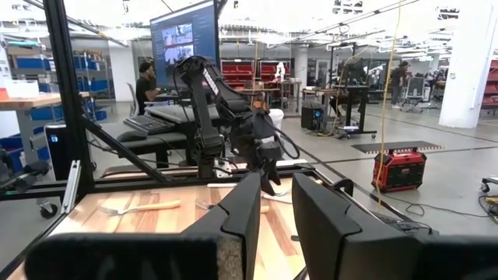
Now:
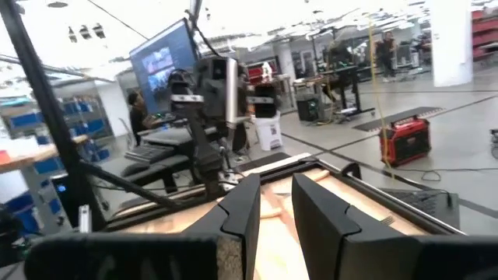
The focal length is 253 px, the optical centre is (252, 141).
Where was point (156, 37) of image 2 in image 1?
[181, 11]
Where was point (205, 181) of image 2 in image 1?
[199, 164]
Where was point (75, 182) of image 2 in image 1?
[72, 135]
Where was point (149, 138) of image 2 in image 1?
[153, 109]
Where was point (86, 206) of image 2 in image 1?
[78, 161]
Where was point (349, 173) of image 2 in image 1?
[341, 188]
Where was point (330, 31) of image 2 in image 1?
[351, 46]
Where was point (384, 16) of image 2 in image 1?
[406, 44]
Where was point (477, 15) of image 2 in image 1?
[495, 65]
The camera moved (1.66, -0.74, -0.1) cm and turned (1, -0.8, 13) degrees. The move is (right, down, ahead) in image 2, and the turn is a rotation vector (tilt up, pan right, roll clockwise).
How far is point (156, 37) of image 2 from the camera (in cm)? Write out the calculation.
Same point in image 1: (181, 11)
Lens distortion: small
Corrected for the turn = (181, 11) rotated by (-1, 0.8, -13) degrees = (159, 36)
Shift in x = 159 - 156 = 3 px, too small to triangulate
Depth ≈ 131.6 cm
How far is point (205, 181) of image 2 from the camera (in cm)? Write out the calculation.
Same point in image 1: (199, 164)
Lens distortion: small
Corrected for the turn = (199, 164) rotated by (-1, 0.8, -13) degrees = (210, 179)
Shift in x = 210 - 205 = 5 px, too small to triangulate
Depth ≈ 80.9 cm
